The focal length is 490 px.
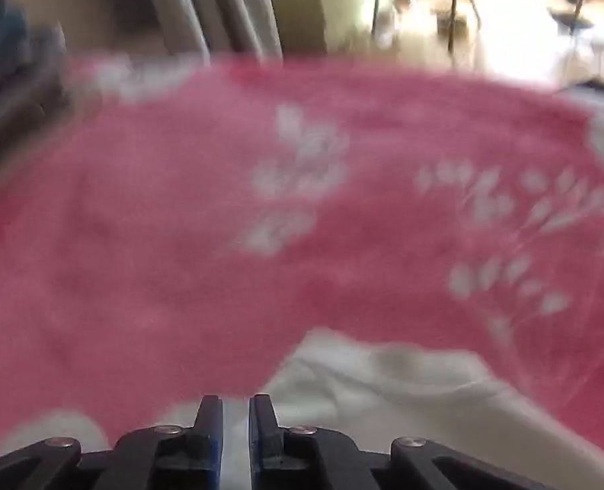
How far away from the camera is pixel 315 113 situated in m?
0.365

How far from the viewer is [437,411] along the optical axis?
0.147 m

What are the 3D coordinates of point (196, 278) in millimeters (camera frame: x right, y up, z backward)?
(-56, -18, -260)

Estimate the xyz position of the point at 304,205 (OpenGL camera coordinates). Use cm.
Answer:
(0.2, 2.3, -28.8)

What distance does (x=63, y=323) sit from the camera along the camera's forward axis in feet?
0.831

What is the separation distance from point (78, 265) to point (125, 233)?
0.037 m

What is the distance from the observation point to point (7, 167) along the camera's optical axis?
0.437 m

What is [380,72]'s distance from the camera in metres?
0.400

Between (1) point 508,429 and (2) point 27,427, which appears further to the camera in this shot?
(2) point 27,427

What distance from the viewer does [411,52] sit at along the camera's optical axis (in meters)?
1.770

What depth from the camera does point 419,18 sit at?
1.965 metres

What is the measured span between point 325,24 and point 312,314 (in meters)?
1.824

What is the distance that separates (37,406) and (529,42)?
2024 millimetres

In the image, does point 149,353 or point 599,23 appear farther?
point 599,23

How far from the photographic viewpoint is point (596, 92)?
1.090ft

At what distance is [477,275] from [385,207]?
0.069 meters

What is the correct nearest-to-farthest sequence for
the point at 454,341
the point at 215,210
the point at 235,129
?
the point at 454,341
the point at 215,210
the point at 235,129

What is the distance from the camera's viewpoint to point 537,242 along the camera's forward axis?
0.236m

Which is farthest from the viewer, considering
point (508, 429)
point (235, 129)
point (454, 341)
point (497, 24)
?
point (497, 24)

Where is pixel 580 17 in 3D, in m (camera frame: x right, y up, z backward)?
(1.099, 0.894, -1.584)

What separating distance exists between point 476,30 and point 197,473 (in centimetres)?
212.4

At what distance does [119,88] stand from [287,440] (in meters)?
0.504

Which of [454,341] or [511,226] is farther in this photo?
[511,226]
